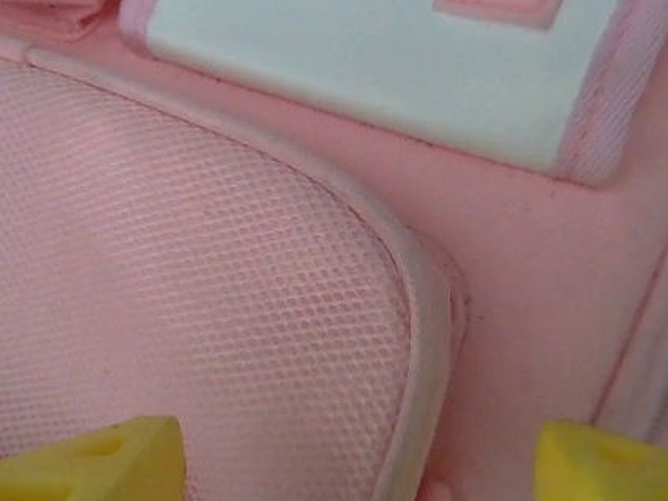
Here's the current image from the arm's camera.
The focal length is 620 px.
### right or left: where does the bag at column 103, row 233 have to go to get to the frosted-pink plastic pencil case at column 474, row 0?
right

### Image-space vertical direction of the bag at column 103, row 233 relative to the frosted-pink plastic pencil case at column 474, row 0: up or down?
down

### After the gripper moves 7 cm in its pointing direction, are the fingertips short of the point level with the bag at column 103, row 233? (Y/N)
N

